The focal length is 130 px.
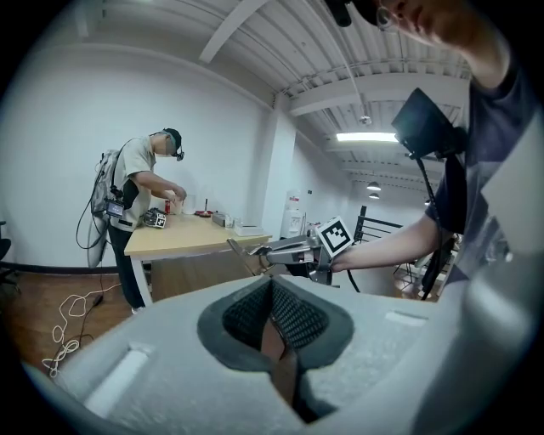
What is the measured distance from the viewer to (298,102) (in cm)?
179.5

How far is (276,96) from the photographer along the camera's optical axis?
6.008 feet

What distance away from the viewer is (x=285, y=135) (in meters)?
2.014

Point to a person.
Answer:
(141,200)

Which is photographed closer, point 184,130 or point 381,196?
point 184,130

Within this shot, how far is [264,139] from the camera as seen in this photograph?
6.631 ft

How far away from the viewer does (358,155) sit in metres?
3.715

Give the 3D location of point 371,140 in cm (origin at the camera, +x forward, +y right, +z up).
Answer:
(254.4, 253.5, 187.4)

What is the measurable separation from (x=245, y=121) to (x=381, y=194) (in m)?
5.313

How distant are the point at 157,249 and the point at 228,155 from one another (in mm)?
1528

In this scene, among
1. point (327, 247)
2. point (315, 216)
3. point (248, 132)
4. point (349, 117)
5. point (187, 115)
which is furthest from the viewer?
point (315, 216)

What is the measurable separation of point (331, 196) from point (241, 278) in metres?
4.796

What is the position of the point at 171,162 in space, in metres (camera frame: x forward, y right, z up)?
(1.183, -1.136, 0.579)

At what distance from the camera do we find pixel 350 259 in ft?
0.878

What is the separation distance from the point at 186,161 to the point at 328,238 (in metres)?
1.683

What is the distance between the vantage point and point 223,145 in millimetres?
1578

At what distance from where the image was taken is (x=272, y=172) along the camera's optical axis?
78.92 inches

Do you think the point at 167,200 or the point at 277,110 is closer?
the point at 167,200
